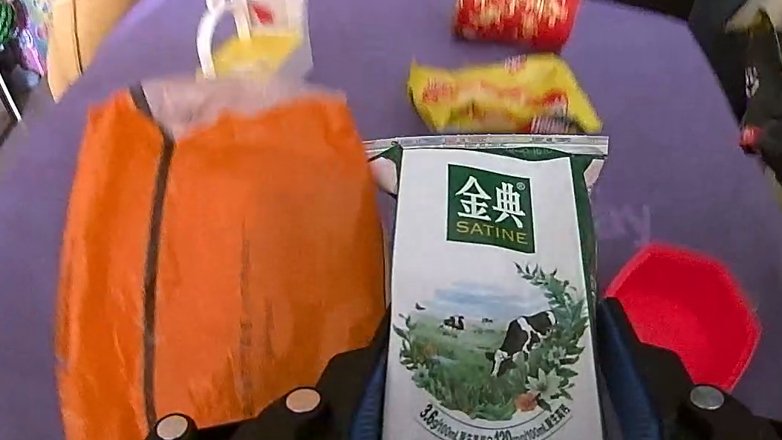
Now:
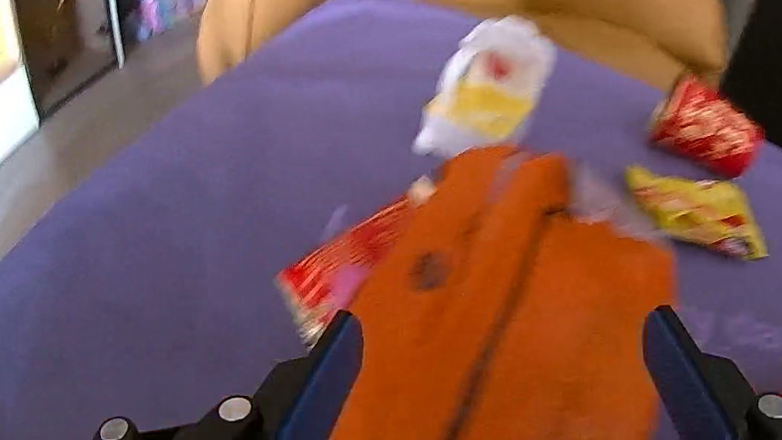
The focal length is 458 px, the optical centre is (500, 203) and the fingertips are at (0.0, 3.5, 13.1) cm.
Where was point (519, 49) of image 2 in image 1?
out of view
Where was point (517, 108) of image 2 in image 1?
[284, 44]
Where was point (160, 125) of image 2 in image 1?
[6, 177]
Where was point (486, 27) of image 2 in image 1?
out of view
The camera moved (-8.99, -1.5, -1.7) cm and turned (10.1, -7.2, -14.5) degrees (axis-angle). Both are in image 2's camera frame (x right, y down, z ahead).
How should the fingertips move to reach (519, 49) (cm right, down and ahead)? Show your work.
In image 1: out of view, so can't triangulate
Depth by eye ≈ 28.7 cm
Right of the camera ≈ 1.3 cm
Down from the camera ≈ -10.1 cm
Offset = (right, down, depth) − fingertips = (1.3, -10.1, 28.7) − (0.0, 3.5, 13.1) = (1.3, -13.6, 15.6) cm
Would the fingertips close on that exact spot? no
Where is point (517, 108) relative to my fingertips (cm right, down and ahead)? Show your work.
In image 1: (284, 44)
Lens distortion: too large to triangulate
Depth by eye ≈ 29.6 cm
Right of the camera ≈ 1.1 cm
Down from the camera ≈ -6.3 cm
Offset = (right, down, depth) − fingertips = (1.1, -6.3, 29.6) − (0.0, 3.5, 13.1) = (1.1, -9.8, 16.5) cm
Would the fingertips close on that exact spot? no
